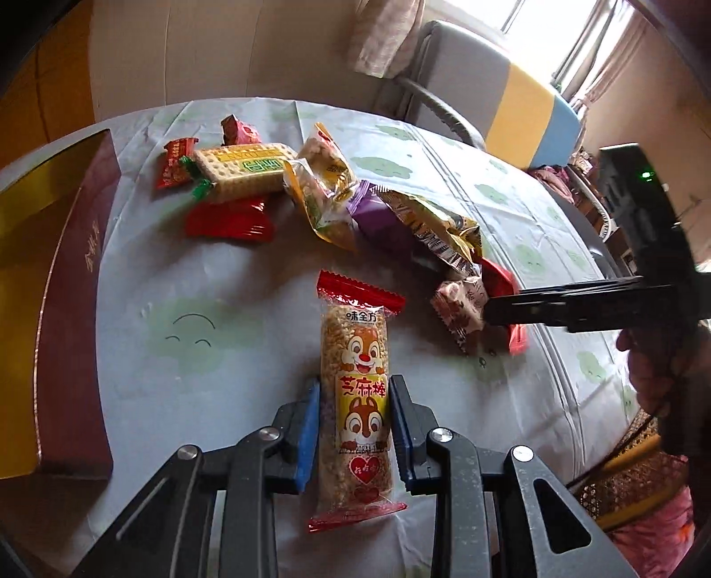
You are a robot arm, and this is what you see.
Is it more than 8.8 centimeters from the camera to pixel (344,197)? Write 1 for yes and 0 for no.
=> 1
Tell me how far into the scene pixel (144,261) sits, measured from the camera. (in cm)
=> 13.3 centimeters.
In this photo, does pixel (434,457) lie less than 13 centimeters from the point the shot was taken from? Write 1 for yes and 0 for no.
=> 1
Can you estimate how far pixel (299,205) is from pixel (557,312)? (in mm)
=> 160 millimeters.
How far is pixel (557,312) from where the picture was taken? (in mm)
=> 118 millimeters.
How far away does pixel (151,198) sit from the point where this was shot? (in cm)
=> 15.8 centimeters.
